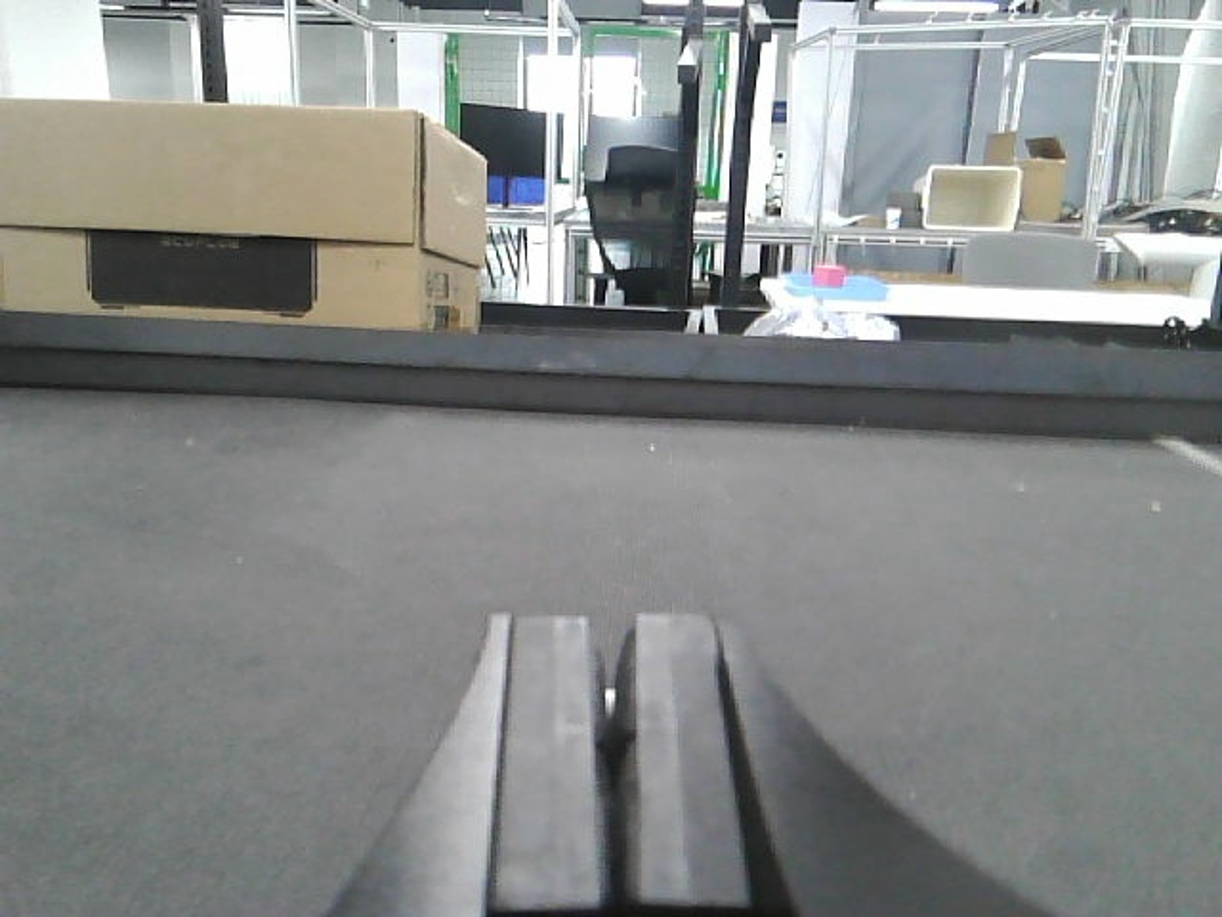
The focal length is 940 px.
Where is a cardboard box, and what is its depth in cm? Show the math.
Location: (273, 214)
Opposite edges: (238, 320), (244, 106)
Size in the image = sqrt((244 - 238)^2 + (320 - 106)^2) = 214 px
Physical size: about 21.0 cm
Depth = focal length * physical size / size in the image = 940 * 21.0 / 214 = 92.2 cm
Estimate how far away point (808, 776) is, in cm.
8.7
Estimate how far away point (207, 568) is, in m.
0.562
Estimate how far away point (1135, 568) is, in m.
0.594
